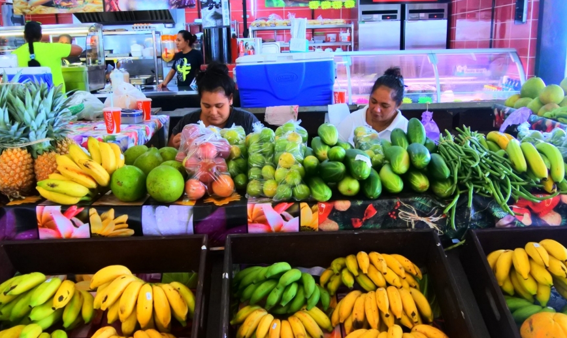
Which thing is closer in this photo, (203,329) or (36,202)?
(203,329)

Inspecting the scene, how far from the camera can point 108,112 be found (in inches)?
106

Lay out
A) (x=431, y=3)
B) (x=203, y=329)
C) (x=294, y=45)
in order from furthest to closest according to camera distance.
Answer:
(x=431, y=3) → (x=294, y=45) → (x=203, y=329)

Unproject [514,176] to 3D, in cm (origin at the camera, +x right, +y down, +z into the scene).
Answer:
(93, 3, 175)

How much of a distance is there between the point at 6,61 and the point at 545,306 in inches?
157

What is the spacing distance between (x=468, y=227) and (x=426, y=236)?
206 millimetres

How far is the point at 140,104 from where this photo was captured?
3376mm

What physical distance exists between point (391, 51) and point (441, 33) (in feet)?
11.0

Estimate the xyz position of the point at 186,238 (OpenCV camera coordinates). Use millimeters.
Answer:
(-371, 264, 1615)

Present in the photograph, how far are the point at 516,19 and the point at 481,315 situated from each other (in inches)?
211

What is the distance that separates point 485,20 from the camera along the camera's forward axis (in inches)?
262

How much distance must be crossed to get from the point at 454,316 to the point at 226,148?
107 cm

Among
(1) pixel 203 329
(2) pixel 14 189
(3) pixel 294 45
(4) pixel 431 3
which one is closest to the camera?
(1) pixel 203 329

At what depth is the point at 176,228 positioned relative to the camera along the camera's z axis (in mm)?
1682

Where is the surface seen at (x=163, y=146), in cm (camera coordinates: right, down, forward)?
(-110, -21, 386)

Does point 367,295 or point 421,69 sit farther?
point 421,69

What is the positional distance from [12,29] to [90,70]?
3.92 ft

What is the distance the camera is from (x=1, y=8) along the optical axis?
22.9 ft

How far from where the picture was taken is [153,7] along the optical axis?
698 centimetres

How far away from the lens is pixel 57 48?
338cm

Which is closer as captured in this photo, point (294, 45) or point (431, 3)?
point (294, 45)

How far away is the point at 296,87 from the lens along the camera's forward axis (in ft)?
13.8

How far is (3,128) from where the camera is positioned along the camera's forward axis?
1.64 meters
